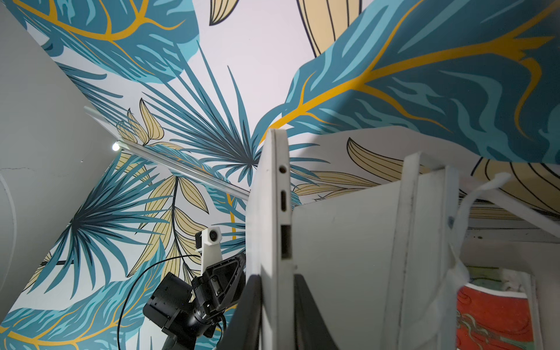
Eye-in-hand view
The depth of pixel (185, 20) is 0.239 metres.
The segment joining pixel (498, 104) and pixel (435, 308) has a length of 0.202 metres.
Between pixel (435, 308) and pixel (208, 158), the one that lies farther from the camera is pixel (208, 158).
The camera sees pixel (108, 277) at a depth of 0.648 metres.
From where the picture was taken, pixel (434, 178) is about 0.140 metres away.
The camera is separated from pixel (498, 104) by 0.192 metres.
